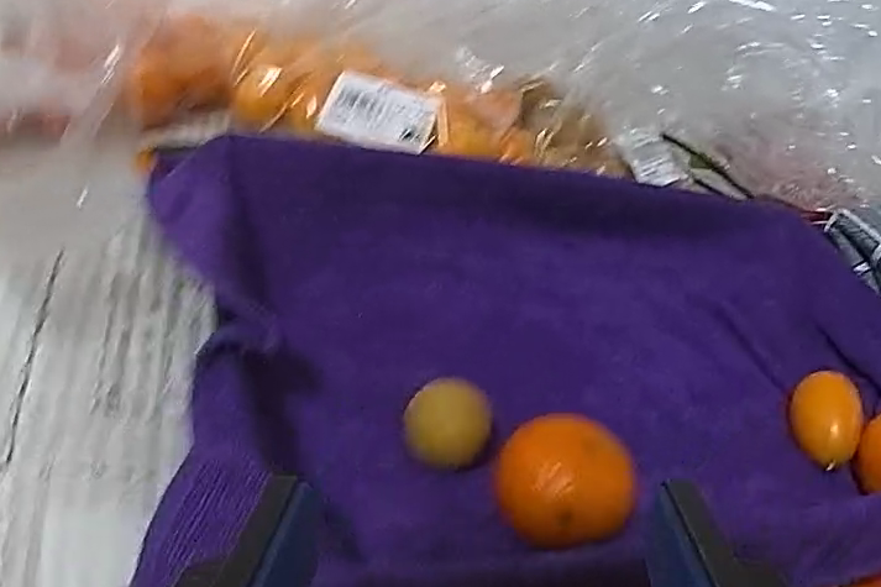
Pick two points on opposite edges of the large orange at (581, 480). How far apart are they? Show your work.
True span ≈ 4.2 cm
Edge pixels: (493, 480), (635, 480)
Span in pixels = 635 − 493 = 142 px
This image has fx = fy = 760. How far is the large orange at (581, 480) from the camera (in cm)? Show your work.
Distance from the camera = focal length × true span / span in pixels = 760 × 4.2 / 142 = 22.5 cm
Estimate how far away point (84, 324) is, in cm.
23.7
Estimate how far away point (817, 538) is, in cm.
21.5
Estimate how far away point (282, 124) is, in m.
0.382
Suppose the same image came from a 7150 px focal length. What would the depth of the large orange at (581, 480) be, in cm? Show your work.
Distance from the camera = focal length × true span / span in pixels = 7150 × 4.2 / 142 = 211.5 cm
